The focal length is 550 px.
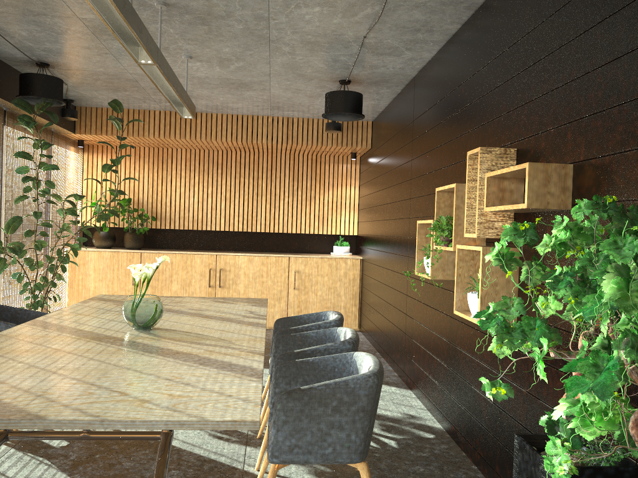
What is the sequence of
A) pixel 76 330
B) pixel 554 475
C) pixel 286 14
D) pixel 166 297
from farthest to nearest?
pixel 166 297, pixel 286 14, pixel 76 330, pixel 554 475

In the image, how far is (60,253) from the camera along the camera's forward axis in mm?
7118

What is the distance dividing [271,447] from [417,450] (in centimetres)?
179

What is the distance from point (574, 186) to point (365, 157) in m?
6.76

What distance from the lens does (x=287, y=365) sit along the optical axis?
3590 mm

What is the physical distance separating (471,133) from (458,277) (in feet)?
4.04

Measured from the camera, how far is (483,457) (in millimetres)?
3940

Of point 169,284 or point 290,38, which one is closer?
point 290,38

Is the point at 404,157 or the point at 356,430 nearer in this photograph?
the point at 356,430

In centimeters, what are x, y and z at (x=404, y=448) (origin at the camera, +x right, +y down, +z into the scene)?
(68, 166, 437)

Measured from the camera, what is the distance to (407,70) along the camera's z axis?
19.9ft

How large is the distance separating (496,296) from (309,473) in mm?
1779

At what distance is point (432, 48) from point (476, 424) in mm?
3444

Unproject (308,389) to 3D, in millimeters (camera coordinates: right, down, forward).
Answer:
(-59, 809, 2969)

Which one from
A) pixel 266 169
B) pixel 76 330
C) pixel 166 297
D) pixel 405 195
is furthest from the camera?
pixel 266 169

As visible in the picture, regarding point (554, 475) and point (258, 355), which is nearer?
point (554, 475)

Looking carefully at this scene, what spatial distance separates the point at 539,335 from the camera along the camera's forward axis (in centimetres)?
195

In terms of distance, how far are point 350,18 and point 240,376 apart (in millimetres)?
3193

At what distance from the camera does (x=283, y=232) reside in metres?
10.2

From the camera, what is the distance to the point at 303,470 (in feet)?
12.8

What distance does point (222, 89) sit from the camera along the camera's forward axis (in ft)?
23.5

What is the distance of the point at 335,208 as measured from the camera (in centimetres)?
1003

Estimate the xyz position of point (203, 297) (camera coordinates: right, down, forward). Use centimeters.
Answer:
(-125, 64, 599)
